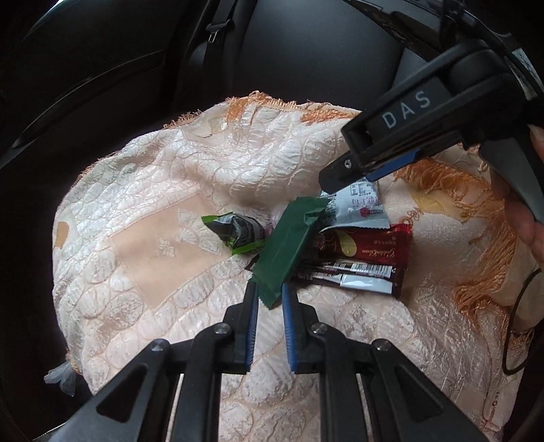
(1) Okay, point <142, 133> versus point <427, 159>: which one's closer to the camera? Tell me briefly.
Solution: Should be point <427, 159>.
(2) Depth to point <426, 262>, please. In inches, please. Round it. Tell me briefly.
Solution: Approximately 5 inches.
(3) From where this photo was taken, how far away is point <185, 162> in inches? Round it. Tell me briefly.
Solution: It's roughly 10 inches from the lens.
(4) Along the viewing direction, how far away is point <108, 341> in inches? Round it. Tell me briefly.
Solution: Depth: 5 inches.
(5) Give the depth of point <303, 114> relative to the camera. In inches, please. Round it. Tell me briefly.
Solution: 8 inches or so.
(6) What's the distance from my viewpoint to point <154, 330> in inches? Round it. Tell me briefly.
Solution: It's roughly 6 inches from the lens.
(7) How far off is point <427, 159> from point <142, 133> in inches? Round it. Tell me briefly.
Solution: 19 inches or so.
